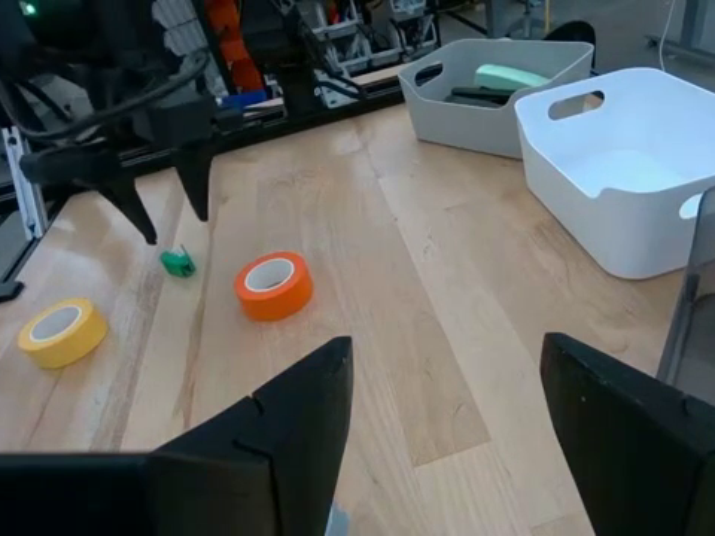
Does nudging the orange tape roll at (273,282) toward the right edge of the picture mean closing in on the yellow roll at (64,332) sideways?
no

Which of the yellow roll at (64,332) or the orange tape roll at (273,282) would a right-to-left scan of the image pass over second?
the yellow roll

